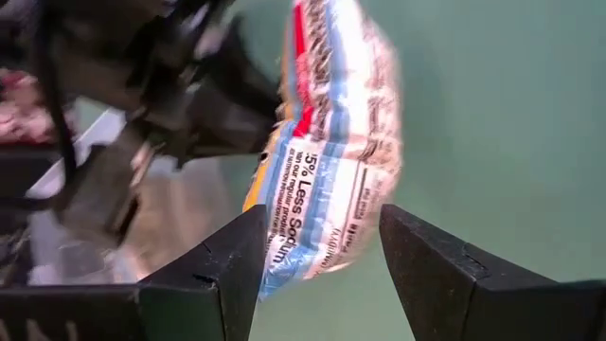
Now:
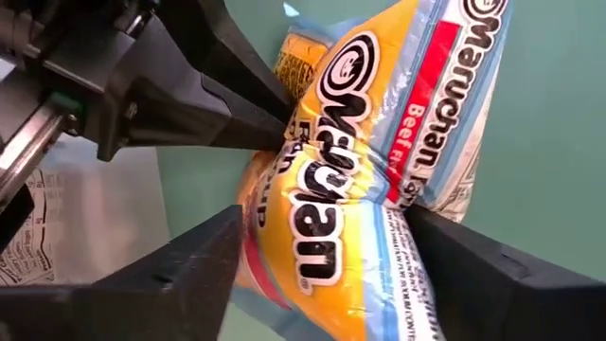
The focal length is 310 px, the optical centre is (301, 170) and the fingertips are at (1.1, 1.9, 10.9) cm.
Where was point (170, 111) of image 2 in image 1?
[220, 135]
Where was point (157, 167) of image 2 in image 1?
[220, 172]
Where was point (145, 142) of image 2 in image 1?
[205, 155]
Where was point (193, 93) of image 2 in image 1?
[234, 121]
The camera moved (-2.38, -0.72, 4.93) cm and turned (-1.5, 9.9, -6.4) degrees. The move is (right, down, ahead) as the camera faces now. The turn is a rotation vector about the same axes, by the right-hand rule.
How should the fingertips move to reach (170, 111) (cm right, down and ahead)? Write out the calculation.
Same point in image 1: (220, 135)
Lens distortion: small
With the camera's turn undone = (220, 135) rotated by (1.5, -9.9, 6.4) degrees = (164, 112)
Parallax in x = 164 - 170 = -6 px, too small to triangulate
Depth ≈ 10.3 cm
Right of the camera = (x - centre x) × depth / focal length = (170 - 301) × 10.3 / 310 = -4.4 cm
Down from the camera = (y - centre y) × depth / focal length = (111 - 170) × 10.3 / 310 = -2.0 cm
From the fingertips = (right, down, depth) - fingertips = (-4.4, -2.0, 10.3) - (1.1, 1.9, 10.9) = (-5.5, -3.9, -0.6) cm
Is that point where the fingertips would close? no
